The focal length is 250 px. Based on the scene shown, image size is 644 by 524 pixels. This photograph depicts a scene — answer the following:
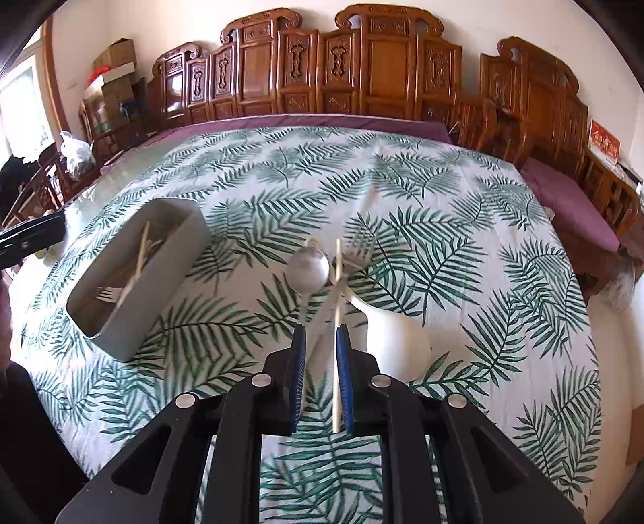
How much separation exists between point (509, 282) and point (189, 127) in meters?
1.706

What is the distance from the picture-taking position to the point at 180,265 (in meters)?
0.253

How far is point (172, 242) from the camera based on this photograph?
23.0 cm

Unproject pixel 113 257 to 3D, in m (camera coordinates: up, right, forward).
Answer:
(0.020, -0.281, 0.249)

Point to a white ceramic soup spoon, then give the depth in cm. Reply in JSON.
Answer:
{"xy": [397, 343], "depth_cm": 17.9}

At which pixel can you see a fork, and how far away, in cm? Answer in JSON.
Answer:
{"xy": [362, 245], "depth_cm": 27.9}

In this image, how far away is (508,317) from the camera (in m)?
0.204

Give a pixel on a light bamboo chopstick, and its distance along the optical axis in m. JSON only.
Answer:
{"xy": [337, 290], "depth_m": 0.235}

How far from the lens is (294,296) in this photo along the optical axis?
239mm

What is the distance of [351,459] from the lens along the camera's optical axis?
0.468ft

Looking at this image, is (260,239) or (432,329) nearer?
(432,329)

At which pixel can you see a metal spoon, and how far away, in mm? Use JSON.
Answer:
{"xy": [308, 265], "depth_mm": 250}

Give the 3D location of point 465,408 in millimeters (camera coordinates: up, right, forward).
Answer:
(-44, 47, 61)

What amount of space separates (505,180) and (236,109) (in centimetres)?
140.8

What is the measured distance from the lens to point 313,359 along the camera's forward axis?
0.647 feet

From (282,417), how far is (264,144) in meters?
0.572

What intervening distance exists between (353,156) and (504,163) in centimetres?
40.8

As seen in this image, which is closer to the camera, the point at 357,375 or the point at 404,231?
the point at 357,375

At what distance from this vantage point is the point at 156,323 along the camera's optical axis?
223 mm

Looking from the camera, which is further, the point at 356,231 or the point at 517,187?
the point at 517,187

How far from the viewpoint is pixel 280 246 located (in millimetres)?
286
